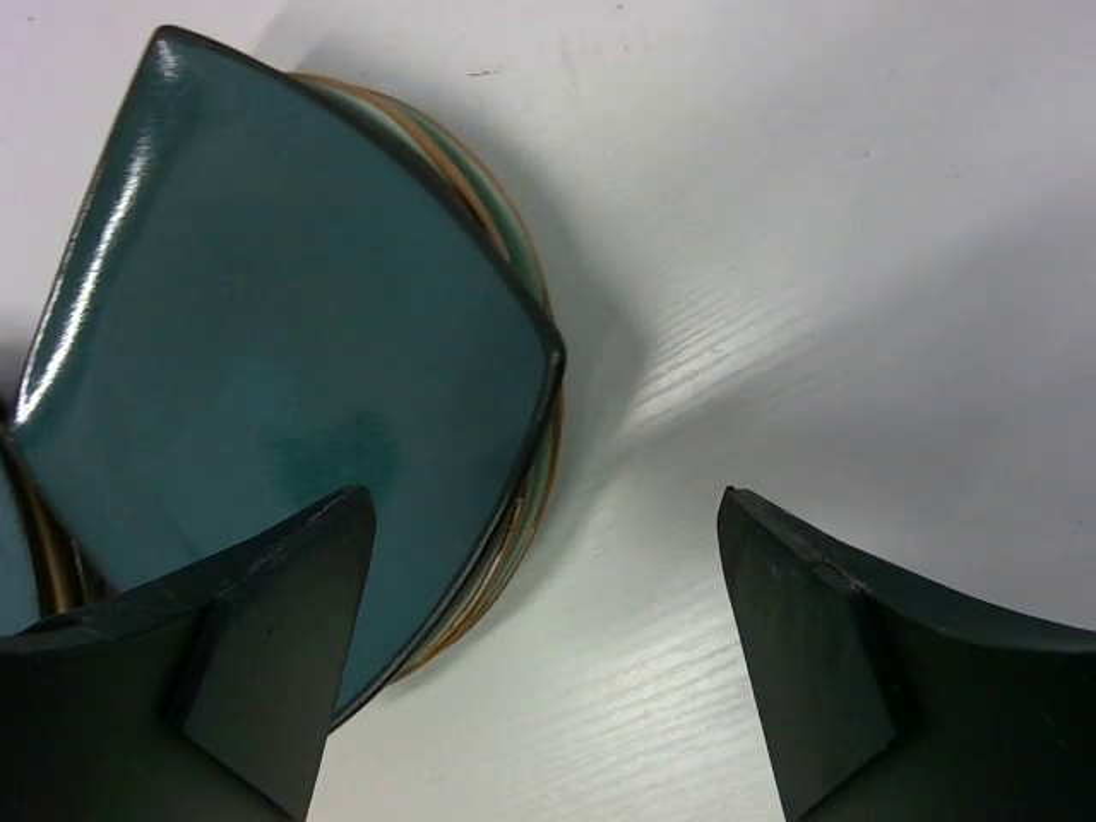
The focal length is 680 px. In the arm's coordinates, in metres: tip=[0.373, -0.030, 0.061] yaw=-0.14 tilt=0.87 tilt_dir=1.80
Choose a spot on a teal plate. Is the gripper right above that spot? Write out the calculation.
Teal plate: pixel (291, 343)
Going straight down, the gripper lands at: (618, 468)
Offset right in the picture ≈ -0.091 m
Offset up in the picture ≈ 0.038 m
Picture right, in the arm's axes = (cos(yaw), sin(yaw)) = (cos(-0.14), sin(-0.14)) = (0.990, -0.140)
Picture up, in the arm's axes = (-sin(yaw), cos(yaw)) = (0.140, 0.990)
Move = offset right × picture right + offset up × picture up = -0.091 × (0.990, -0.140) + 0.038 × (0.140, 0.990) = (-0.085, 0.050) m
Goal = tip + move = (0.373, -0.030) + (-0.085, 0.050) = (0.288, 0.020) m
Distance to move = √((-0.085)² + 0.050²) = 0.099 m
Lined up (within 0.02 m)? 0.099 ≥ 0.02, so no
